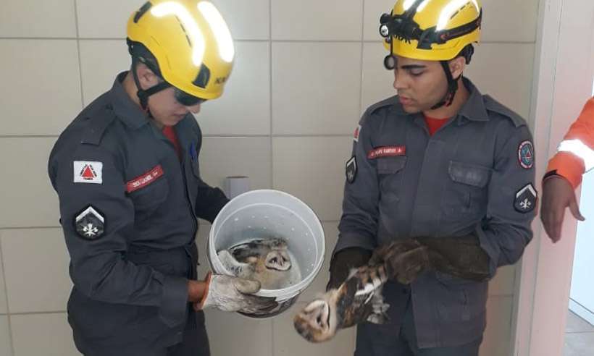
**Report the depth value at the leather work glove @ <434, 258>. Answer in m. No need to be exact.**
Around 1.85 metres

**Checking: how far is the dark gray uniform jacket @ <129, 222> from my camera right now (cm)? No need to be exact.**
Around 183 centimetres

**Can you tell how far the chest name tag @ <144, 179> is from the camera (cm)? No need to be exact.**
Around 188 centimetres

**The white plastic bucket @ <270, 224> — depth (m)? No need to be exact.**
Around 2.15 metres

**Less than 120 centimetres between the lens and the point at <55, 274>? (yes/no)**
No

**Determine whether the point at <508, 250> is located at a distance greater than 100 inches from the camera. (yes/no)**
No

